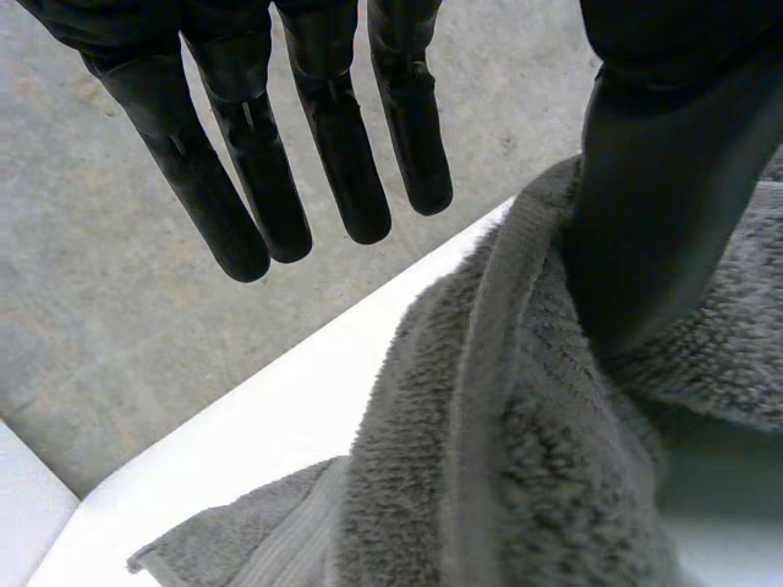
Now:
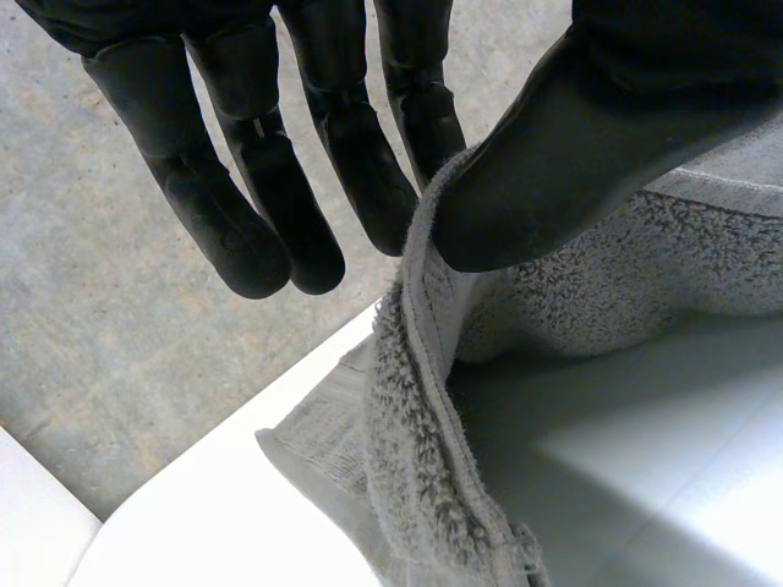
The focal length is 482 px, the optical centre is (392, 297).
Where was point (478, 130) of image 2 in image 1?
[472, 140]
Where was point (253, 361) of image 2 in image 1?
[235, 354]
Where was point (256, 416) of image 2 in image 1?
[234, 408]
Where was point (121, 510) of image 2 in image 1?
[100, 490]
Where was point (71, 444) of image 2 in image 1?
[54, 424]
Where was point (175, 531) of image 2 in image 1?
[149, 517]
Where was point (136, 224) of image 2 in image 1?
[126, 215]
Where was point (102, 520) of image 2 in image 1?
[80, 498]
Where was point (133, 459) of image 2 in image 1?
[114, 441]
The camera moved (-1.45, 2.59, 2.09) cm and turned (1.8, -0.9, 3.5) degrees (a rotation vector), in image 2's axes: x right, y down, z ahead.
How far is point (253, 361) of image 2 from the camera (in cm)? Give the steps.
Match in image 1: (235, 354)
Lens distortion: small
Without the rotation = (235, 354) rotated by (-1.8, 0.9, -3.5) degrees = (247, 378)
Parallax in y = 378 - 361 = 17 px
Pixels from centre = 378 - 297 = 81 px
Depth = (focal length · move down - pixels from centre · move ahead) / parallax = (482 · 2.59 - 81 · 2.09) / 17 = (1248.38 - 169.29) / 17 = 1079.09 / 17 = 63.5 cm
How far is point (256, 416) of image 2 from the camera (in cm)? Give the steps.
Match in image 1: (234, 408)
Lens distortion: small
Without the rotation = (234, 408) rotated by (-1.8, 0.9, -3.5) degrees = (249, 433)
Parallax in y = 433 - 416 = 17 px
Pixels from centre = 433 - 297 = 136 px
Depth = (focal length · move down - pixels from centre · move ahead) / parallax = (482 · 2.59 - 136 · 2.09) / 17 = (1248.38 - 284.24) / 17 = 964.14 / 17 = 56.7 cm
